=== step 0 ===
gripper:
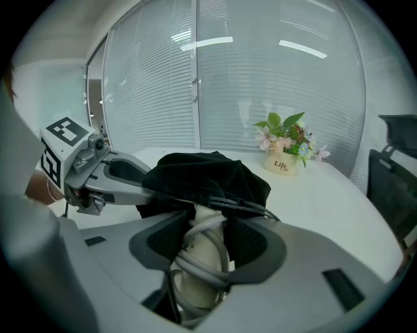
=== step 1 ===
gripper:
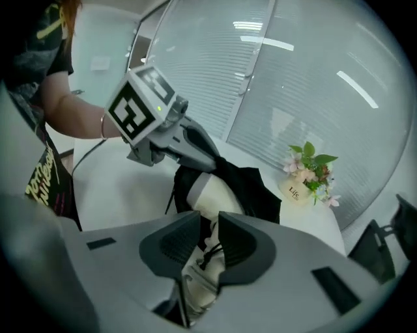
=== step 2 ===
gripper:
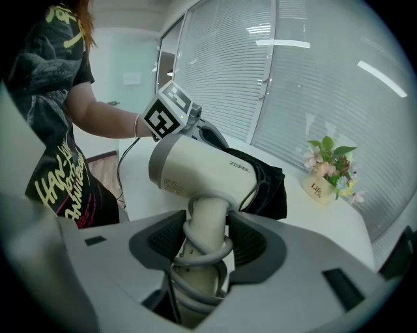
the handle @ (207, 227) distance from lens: 7.2 centimetres
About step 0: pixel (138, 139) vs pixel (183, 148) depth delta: 10.3 centimetres
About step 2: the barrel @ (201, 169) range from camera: 9.2 centimetres
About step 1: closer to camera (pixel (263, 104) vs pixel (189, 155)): pixel (189, 155)
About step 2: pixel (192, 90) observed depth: 78.8 centimetres
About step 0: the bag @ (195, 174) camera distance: 9.5 centimetres
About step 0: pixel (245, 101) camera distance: 41.2 centimetres
